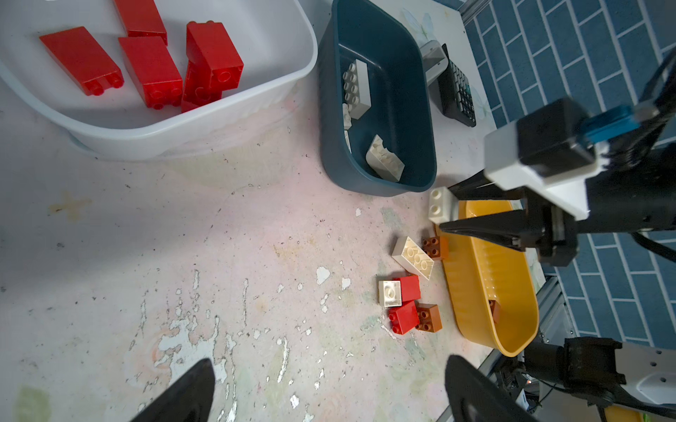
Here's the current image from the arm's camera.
Can you tell how far the point at (265, 149) is from the camera in cm? 27.7 cm
Tell me the distance from the viewpoint to the point at (98, 408). (Unit: cm) 17.5 cm
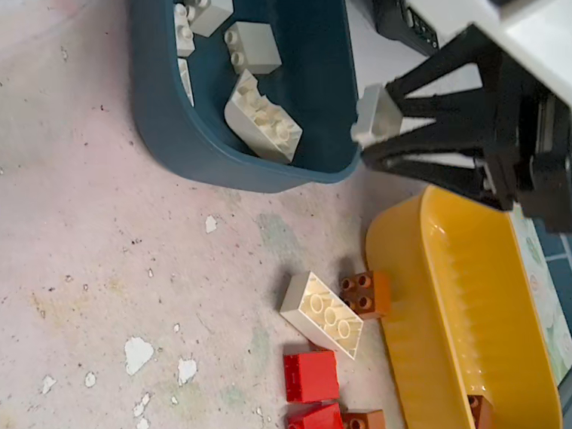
Can you tell how far the point at (499, 191) is from the camera in cm? 24.3 cm
Tell me the distance from the viewpoint to the point at (248, 20). (Unit: cm) 42.2 cm
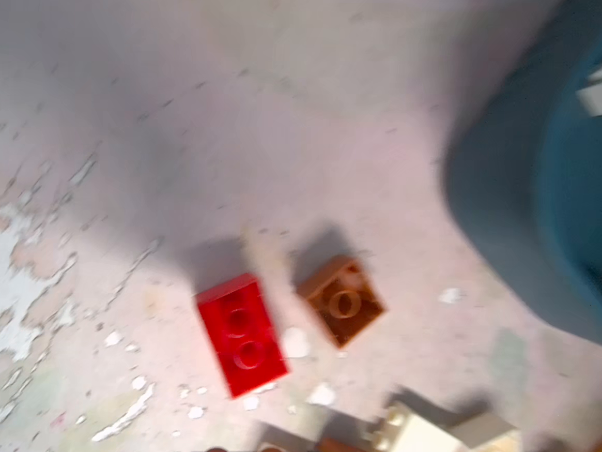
Can you tell how far the point at (64, 336) is from the camera in cm? 14.8 cm
Tell me the distance from the viewpoint to the point at (246, 39). (Unit: cm) 17.4 cm
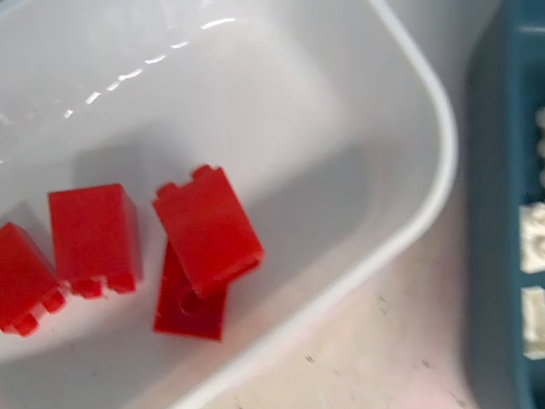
Can you tell how far the point at (187, 157) is from the camera in cm? 25.5 cm
Tell me the distance from the viewpoint to the point at (352, 331). (Unit: cm) 23.9 cm
